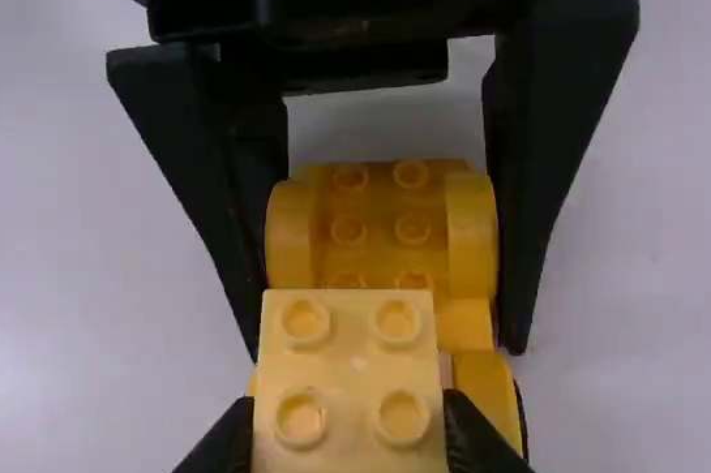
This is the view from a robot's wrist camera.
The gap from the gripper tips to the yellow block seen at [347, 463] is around 1.3 cm.
